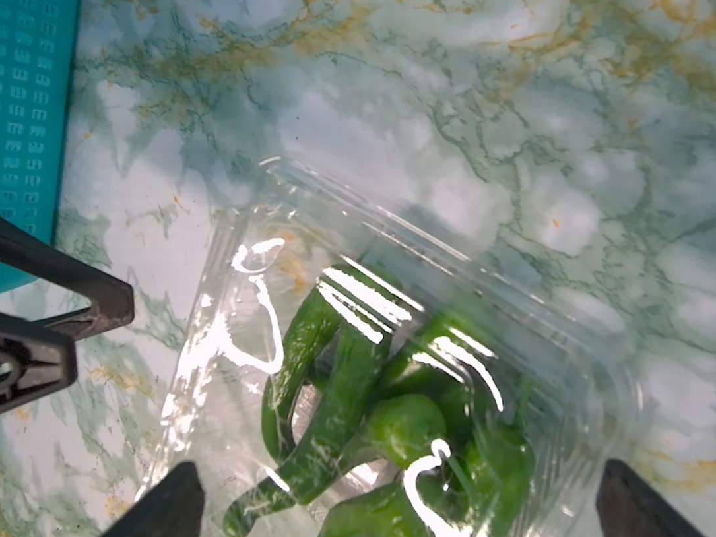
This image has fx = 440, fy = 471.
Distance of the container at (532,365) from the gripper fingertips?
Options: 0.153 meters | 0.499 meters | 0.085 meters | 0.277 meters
0.085 meters
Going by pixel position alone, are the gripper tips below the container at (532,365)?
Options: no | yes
yes
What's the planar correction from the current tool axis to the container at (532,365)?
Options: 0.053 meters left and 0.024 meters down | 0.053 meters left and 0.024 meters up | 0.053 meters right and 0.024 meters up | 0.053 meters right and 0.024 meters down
0.053 meters right and 0.024 meters down
